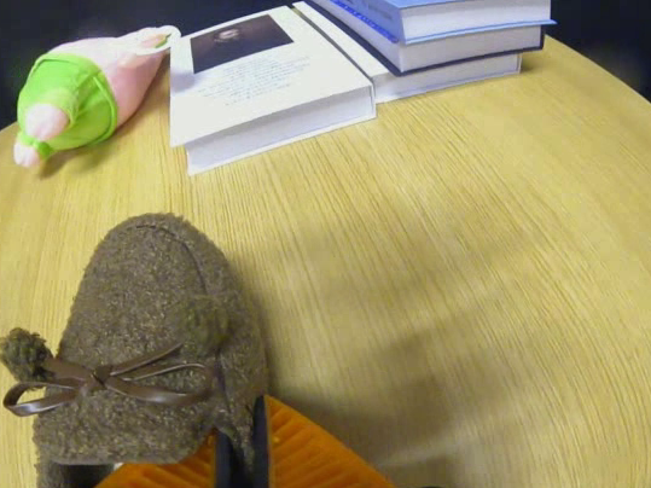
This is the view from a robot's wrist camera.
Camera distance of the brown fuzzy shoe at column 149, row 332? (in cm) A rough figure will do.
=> Approximately 13cm.
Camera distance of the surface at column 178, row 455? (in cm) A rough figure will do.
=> Approximately 9cm.
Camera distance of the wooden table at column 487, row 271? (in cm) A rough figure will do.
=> Approximately 21cm.
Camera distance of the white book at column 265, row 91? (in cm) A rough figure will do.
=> Approximately 29cm.
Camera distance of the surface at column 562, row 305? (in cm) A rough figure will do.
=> Approximately 19cm.
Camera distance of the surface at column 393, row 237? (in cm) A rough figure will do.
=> Approximately 24cm.
